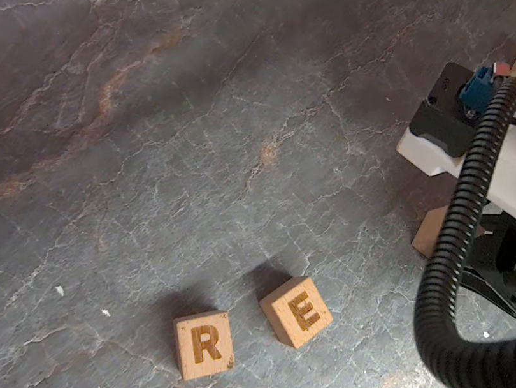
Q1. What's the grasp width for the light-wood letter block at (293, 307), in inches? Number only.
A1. 1.3

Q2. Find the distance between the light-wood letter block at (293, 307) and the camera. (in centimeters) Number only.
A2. 25.6

